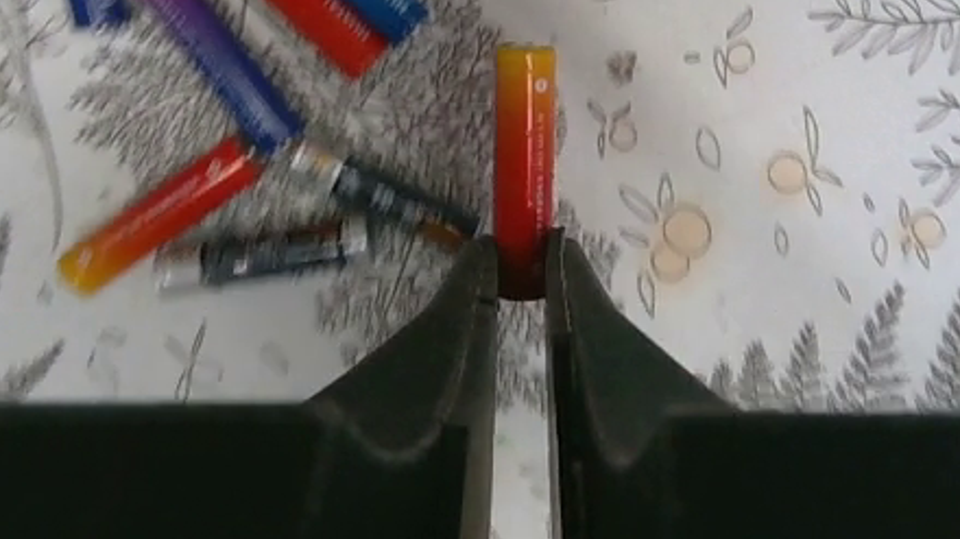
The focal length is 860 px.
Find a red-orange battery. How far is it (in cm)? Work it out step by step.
Location: (524, 70)
Endpoints: (522, 300), (526, 47)
Apparent size = sqrt((526 - 522)^2 + (300 - 47)^2) = 253 px
Actual size ≈ 4.2 cm
Distance = focal length * actual size / apparent size = 860 * 4.2 / 253 = 14.3 cm
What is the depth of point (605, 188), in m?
0.177
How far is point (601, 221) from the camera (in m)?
0.178
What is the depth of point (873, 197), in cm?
18.1
